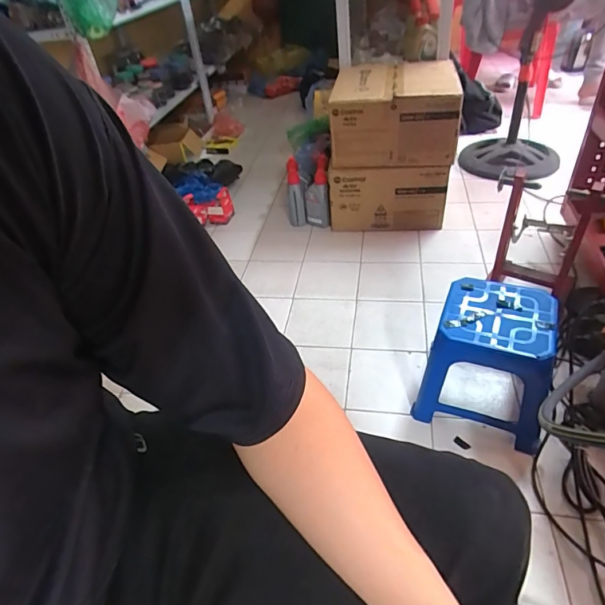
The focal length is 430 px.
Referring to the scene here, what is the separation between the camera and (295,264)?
1504 millimetres

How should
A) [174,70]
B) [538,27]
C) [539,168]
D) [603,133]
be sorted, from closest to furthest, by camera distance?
[603,133] → [538,27] → [539,168] → [174,70]

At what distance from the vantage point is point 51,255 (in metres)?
0.196

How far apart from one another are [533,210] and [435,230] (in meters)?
0.444

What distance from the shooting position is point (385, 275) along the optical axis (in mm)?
1475

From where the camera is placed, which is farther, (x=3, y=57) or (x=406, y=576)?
(x=406, y=576)

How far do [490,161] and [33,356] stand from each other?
7.038 ft

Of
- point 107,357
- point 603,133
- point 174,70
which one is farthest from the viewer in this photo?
point 174,70

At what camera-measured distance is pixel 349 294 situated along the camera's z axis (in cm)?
139.0

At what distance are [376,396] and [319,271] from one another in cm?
53.0

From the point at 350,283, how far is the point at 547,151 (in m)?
1.291

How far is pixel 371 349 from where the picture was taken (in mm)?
1203

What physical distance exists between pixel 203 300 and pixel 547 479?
2.937 ft

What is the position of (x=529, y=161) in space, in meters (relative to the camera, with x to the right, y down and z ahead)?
(1.013, -0.630, 1.907)

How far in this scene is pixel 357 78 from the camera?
1.644m

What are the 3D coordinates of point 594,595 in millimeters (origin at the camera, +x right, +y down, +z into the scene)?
(492, 494, 721)

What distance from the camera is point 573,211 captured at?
1.459m

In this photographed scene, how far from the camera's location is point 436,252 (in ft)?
5.249

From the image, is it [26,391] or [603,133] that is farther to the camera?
[603,133]

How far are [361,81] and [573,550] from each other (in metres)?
1.557

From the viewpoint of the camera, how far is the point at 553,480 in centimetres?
86.4

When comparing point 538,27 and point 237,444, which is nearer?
point 237,444

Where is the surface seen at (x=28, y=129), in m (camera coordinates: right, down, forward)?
(-0.113, -0.071, 0.177)
